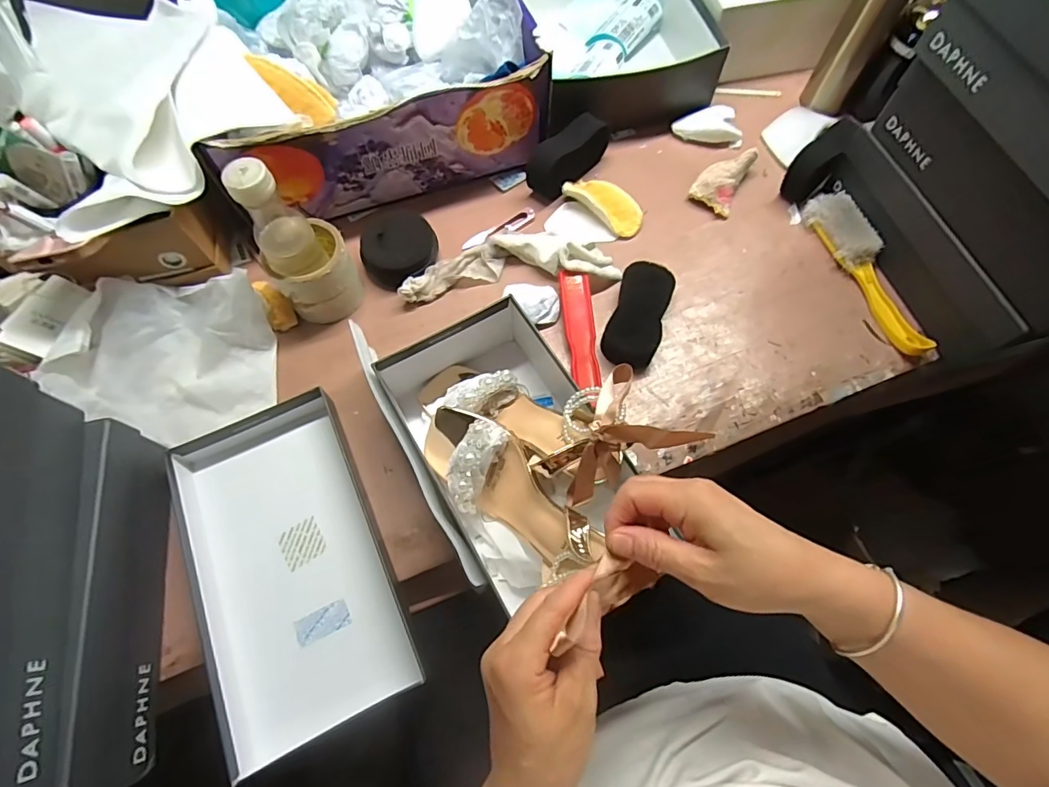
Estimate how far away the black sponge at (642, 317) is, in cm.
58.3
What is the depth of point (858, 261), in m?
0.584
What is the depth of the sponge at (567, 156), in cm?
65.5
